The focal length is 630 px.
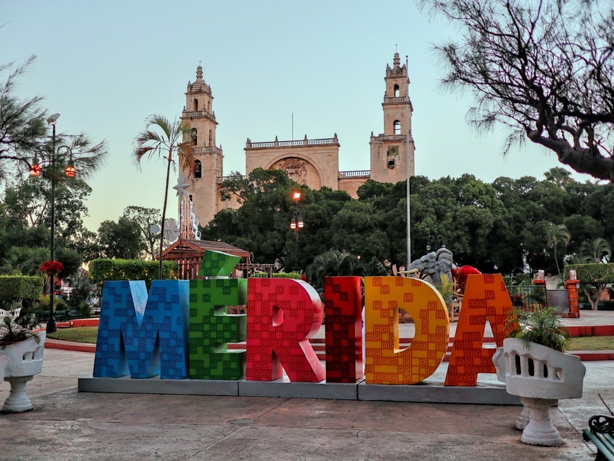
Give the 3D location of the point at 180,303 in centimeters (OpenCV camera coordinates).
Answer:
(-187, 109, 936)

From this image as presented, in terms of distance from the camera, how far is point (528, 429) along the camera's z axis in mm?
6188

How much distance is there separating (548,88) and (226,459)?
6628mm

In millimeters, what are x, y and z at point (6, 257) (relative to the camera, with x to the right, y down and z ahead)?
(-20725, 1860, 43769)

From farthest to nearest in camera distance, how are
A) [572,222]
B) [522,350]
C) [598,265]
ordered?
[572,222] > [598,265] > [522,350]

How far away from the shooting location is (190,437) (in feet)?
21.7

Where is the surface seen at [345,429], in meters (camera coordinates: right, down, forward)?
(0.42, 2.18, 6.88)

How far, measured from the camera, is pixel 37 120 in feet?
27.6

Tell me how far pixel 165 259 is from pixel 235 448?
1846cm

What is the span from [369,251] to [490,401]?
113 ft

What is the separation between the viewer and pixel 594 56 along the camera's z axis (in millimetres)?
8302

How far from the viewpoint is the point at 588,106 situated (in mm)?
8621

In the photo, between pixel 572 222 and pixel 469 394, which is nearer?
pixel 469 394

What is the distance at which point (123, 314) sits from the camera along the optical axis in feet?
31.6

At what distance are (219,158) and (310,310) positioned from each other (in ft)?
209

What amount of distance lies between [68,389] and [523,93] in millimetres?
8356

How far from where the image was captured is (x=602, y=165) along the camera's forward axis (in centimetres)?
845

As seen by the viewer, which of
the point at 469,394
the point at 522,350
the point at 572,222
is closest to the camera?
the point at 522,350

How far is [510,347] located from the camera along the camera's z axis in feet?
20.8

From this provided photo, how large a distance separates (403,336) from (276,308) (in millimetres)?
7943

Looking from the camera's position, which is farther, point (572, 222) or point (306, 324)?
point (572, 222)

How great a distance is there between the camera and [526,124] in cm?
955

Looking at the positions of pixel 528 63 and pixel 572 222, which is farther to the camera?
pixel 572 222
